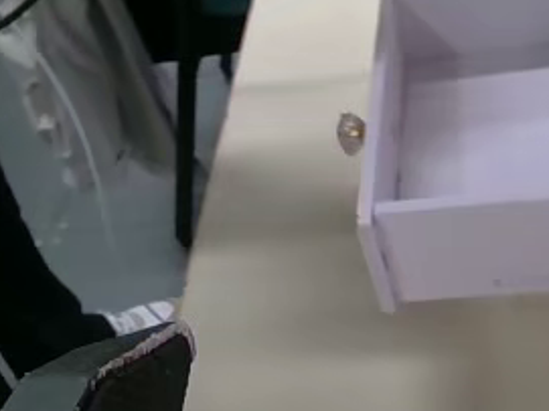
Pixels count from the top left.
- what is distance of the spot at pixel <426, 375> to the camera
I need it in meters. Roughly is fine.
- about 0.34 meters
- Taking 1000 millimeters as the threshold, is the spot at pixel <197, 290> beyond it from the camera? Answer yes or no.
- no
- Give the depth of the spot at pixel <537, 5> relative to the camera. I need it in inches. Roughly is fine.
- about 13 inches
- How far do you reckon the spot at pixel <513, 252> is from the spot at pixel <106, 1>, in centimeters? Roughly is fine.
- about 100 centimeters
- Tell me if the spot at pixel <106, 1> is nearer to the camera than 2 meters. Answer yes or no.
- yes
